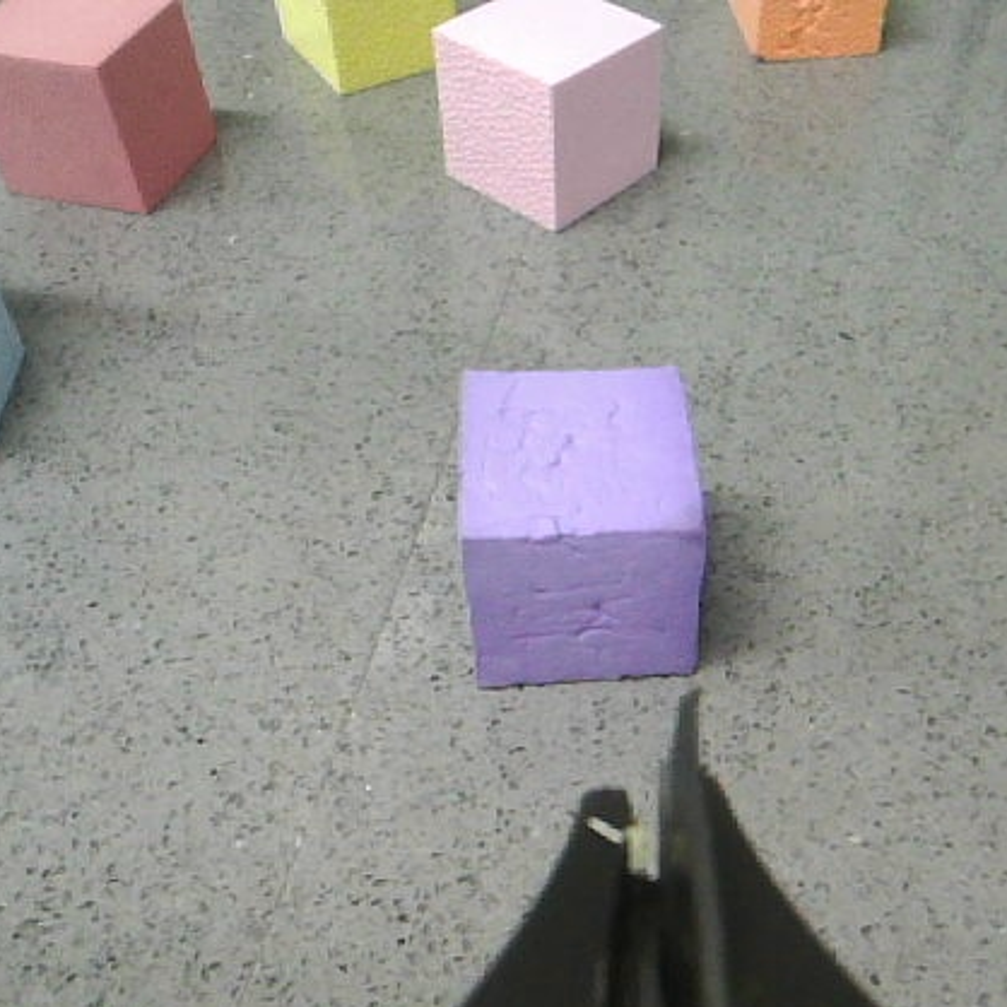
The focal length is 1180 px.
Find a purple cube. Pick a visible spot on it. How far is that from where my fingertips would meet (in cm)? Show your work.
Where the fingertips would meet: pixel (663, 875), depth ≈ 11.7 cm
Purple cube: pixel (579, 475), depth ≈ 28.7 cm
Ahead = object depth − fingertip depth = 28.7 − 11.7 = 17.0 cm
Right of the fingertips ≈ -1.6 cm
Down from the fingertips ≈ -5.0 cm
Distance = √(ahead² + right² + down²) = √(17.0² + (-1.6)² + (-5.0)²) = 17.8 cm
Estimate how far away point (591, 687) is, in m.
0.32
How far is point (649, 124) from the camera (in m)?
0.47
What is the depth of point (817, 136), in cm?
50.8
